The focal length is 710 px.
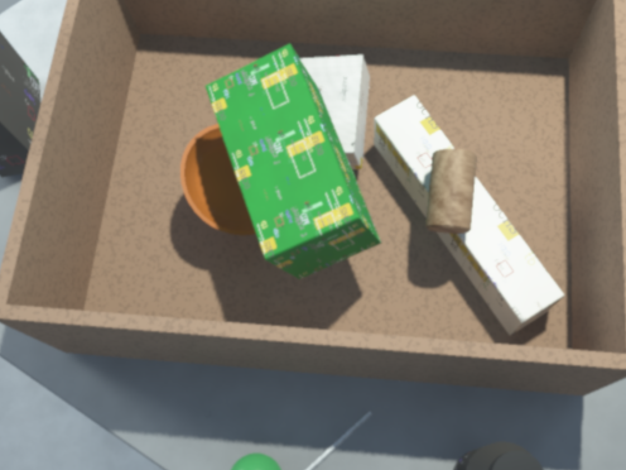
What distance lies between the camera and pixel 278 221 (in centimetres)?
45.6

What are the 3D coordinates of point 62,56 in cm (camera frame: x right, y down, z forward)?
(-17.6, -12.5, 51.4)

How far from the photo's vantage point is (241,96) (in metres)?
0.485

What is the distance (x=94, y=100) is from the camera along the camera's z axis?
567 millimetres

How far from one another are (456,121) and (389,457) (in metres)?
0.282

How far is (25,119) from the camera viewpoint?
597 mm

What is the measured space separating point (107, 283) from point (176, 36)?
234 mm

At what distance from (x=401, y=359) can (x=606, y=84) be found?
245 millimetres

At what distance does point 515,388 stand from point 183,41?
0.413 metres

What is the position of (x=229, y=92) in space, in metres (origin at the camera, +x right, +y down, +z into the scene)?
(-0.056, -0.096, 0.489)

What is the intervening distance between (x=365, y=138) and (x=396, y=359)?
0.222 meters

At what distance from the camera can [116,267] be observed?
1.913 feet

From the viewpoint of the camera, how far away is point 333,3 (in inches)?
23.07

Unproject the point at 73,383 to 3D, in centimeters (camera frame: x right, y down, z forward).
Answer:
(-18.4, 11.5, 55.7)

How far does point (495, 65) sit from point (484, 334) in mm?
240

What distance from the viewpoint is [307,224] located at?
0.450m

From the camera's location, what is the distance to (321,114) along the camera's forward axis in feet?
1.589

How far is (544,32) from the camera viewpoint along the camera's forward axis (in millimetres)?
590
